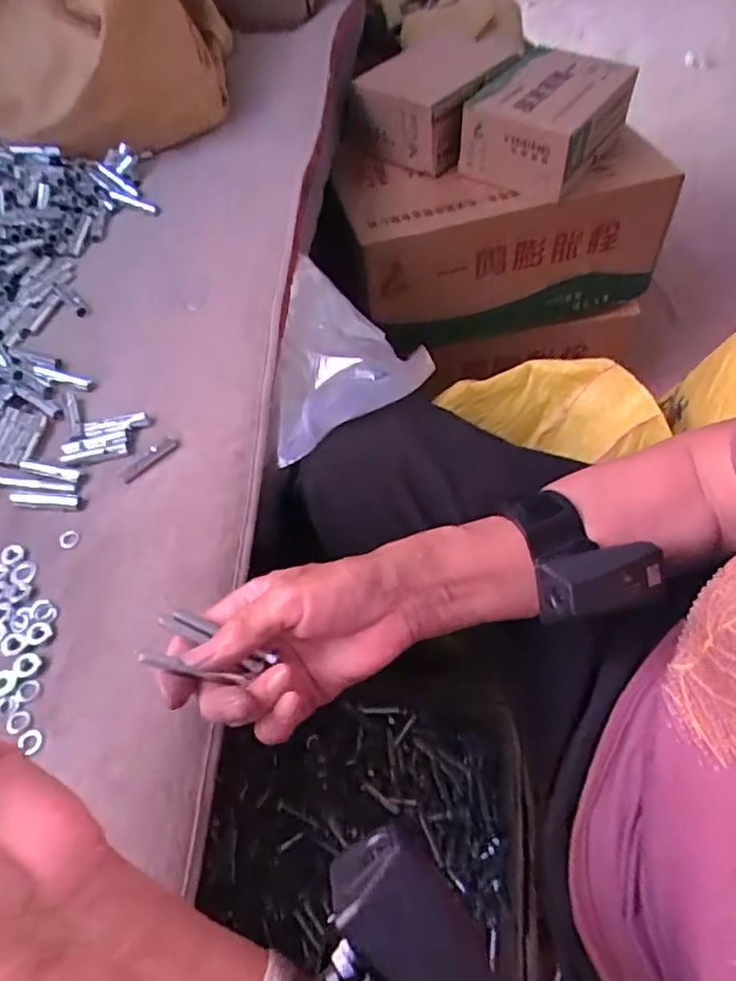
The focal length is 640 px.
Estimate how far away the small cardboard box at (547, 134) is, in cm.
74.7
